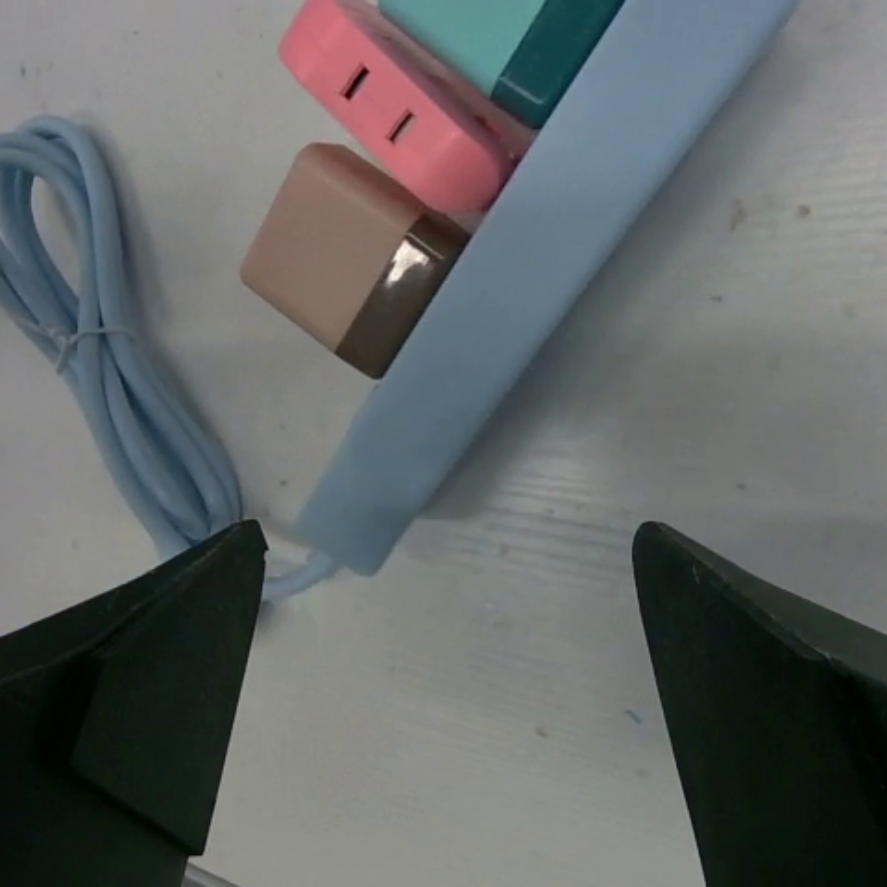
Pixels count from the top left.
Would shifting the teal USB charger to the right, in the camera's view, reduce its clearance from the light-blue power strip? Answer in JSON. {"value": "yes"}
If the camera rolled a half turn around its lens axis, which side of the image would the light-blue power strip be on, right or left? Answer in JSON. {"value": "left"}
